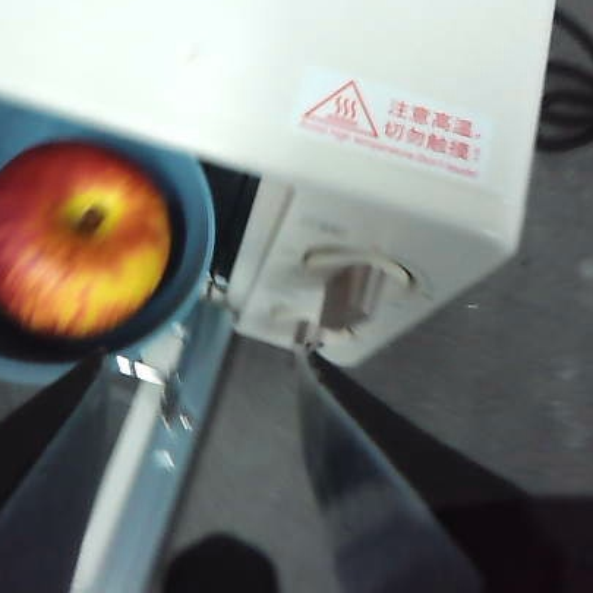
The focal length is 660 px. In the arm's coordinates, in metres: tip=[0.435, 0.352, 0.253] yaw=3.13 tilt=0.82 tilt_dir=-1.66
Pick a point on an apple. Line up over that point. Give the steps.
Apple: pixel (73, 233)
Where the gripper would land: (169, 471)
Gap right in the picture ≈ -0.041 m
Gap up in the picture ≈ 0.066 m
Picture right, in the arm's axes = (cos(yaw), sin(yaw)) = (cos(3.13), sin(3.13)) = (-1.000, 0.012)
Picture up, in the arm's axes = (-sin(yaw), cos(yaw)) = (-0.012, -1.000)
Move = gap right * picture right + gap up * picture up = -0.041 * (-1.000, 0.012) + 0.066 * (-0.012, -1.000) = (0.040, -0.066) m
New position = tip + move = (0.435, 0.352) + (0.040, -0.066) = (0.475, 0.286) m
Distance to move = sqrt(0.040^2 + (-0.066)^2) = 0.077 m
Already lined up (within 0.02 m)? 0.077 >= 0.02, so no
